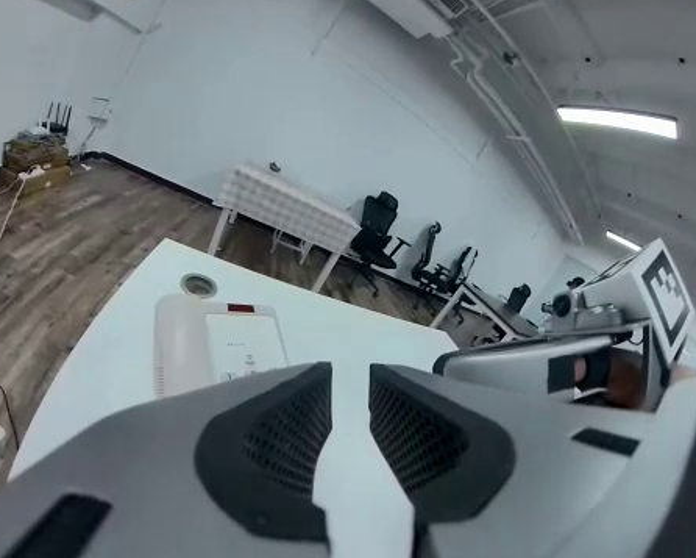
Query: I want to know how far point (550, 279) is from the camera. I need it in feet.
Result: 16.0 ft
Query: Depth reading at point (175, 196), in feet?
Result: 6.6 ft
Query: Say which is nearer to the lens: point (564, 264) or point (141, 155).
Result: Point (141, 155)
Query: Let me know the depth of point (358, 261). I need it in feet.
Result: 10.1 ft
